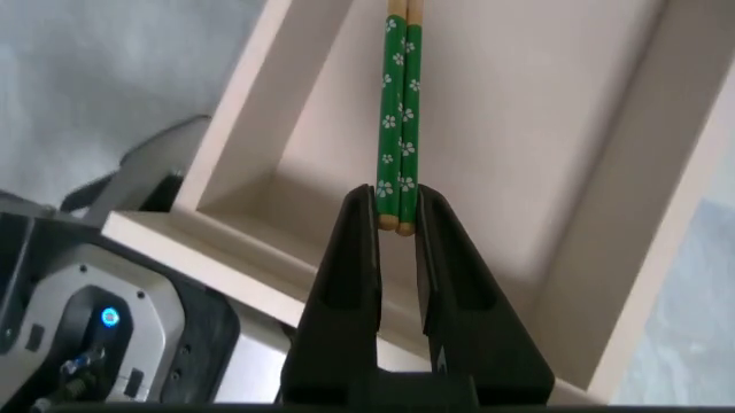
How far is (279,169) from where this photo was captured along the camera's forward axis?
0.424 metres

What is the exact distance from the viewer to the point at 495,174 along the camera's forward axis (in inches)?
16.16

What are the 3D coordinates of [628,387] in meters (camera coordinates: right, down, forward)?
(0.530, 0.365, 0.747)

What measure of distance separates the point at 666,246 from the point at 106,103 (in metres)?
1.018

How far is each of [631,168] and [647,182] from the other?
1.31 inches

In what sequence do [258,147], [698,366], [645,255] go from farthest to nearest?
1. [698,366]
2. [258,147]
3. [645,255]

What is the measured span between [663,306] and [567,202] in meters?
0.558

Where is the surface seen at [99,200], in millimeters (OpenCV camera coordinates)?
(-423, -9, 597)

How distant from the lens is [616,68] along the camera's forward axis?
41.5 cm

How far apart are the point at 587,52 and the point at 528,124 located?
102mm

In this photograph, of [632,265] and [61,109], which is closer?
[632,265]

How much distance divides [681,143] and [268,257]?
331 mm

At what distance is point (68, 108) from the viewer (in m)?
0.848

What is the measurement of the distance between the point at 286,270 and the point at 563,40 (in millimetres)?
386

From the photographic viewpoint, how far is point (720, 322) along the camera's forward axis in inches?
29.11

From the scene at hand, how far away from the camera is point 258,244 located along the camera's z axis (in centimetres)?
30.6

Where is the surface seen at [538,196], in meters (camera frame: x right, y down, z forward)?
(0.188, -0.010, 0.406)

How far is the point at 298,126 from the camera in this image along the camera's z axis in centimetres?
42.8

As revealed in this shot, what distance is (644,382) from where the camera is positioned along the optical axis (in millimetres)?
741

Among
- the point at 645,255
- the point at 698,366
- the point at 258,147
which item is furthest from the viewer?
the point at 698,366

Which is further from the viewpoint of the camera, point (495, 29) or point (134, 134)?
point (134, 134)

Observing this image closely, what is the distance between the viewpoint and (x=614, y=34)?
16.01 inches

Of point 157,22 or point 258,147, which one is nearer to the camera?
point 258,147
